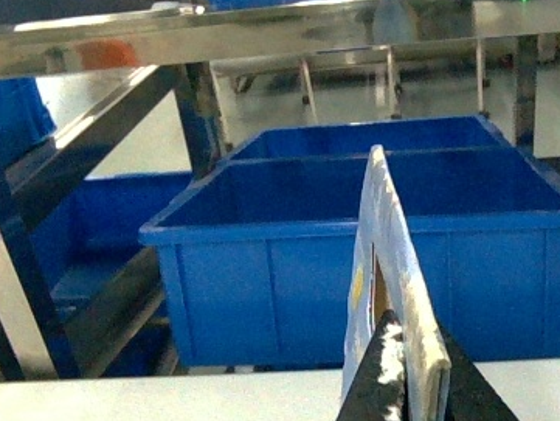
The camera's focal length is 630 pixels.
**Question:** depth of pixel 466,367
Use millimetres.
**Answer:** 79

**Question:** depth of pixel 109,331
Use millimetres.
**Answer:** 900

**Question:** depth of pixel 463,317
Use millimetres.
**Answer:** 663

